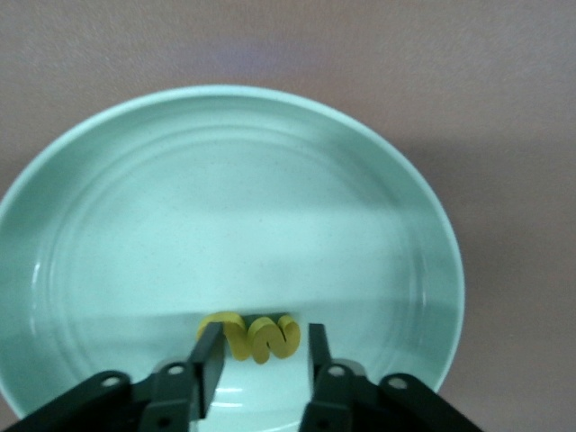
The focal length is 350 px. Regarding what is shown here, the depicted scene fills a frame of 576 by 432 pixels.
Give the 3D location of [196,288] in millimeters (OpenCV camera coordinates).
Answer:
(-44, 33, 162)

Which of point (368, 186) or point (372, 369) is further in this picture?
point (372, 369)

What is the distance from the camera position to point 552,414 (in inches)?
8.30

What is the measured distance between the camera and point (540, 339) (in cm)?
19.4

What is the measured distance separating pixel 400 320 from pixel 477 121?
0.100 m

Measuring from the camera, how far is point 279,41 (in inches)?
5.52

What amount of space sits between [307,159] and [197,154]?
45 mm

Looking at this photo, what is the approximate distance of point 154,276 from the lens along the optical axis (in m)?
0.159

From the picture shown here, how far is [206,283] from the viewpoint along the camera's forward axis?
162 millimetres

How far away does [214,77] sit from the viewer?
142mm

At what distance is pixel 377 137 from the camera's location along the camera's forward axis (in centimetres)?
12.5

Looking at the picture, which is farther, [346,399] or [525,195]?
[525,195]

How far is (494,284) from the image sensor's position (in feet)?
0.596

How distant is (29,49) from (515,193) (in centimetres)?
22.0

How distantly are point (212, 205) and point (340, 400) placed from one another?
91 millimetres

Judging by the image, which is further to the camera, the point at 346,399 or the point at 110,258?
the point at 110,258

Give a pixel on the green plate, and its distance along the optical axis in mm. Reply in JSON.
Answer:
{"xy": [224, 206], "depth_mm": 152}

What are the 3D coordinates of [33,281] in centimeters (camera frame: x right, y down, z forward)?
(-10.7, 2.7, 14.3)
